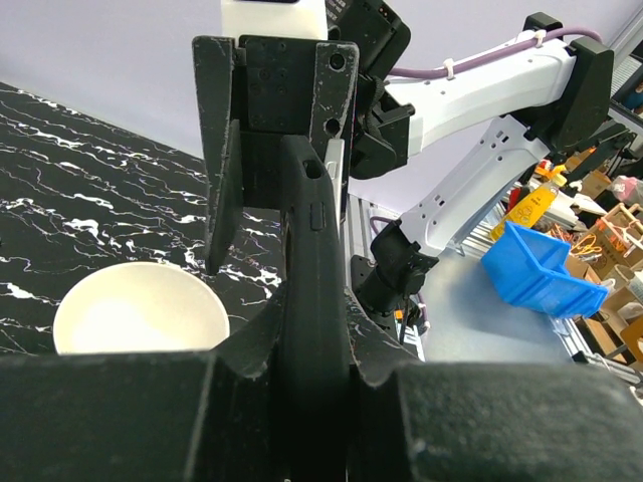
What's the camera's distance to pixel (103, 51)? Round it.
68 centimeters

Estimate the distance between the camera and pixel (229, 410). Round it.
4 centimeters

Estimate depth: pixel (345, 49). Round it.
19 centimeters

I want to know how far pixel (336, 33) is from the camera. Round it.
27 centimeters

Where along the depth axis is pixel (365, 157), counting from the camera? Round it.
33 centimeters

From pixel (364, 327), how far is pixel (229, 410)? Round it.
6 centimeters

Length of the straight line joining pixel (365, 157) and pixel (345, 49)? Round it.
14 centimeters

How far is pixel (303, 113) from where the picture was taken? Round it.
21 centimeters

